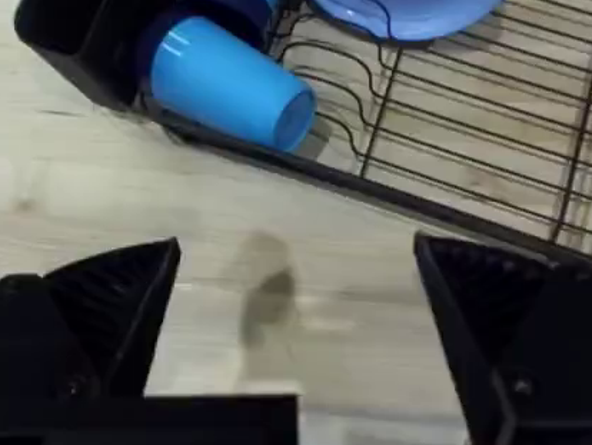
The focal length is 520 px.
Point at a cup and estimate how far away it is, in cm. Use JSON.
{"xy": [212, 79], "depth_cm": 35.5}
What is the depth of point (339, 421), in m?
0.404
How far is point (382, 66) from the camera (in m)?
0.451
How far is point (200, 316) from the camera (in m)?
0.422
